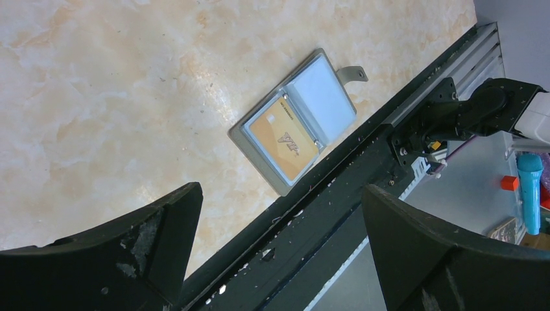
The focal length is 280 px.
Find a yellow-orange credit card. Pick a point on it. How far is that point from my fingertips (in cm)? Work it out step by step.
Where the fingertips would meet: at (279, 192), depth: about 14.9 cm
Yellow-orange credit card: at (277, 129), depth: about 31.6 cm
Ahead = object depth - fingertip depth = 31.6 - 14.9 = 16.7 cm
Right of the fingertips: about -0.2 cm
Down from the fingertips: about -4.9 cm
Straight-line distance = sqrt(ahead^2 + right^2 + down^2) = sqrt(16.7^2 + (-0.2)^2 + (-4.9)^2) = 17.4 cm
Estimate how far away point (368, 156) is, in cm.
41.4
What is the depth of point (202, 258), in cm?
29.5
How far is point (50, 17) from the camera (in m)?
0.212
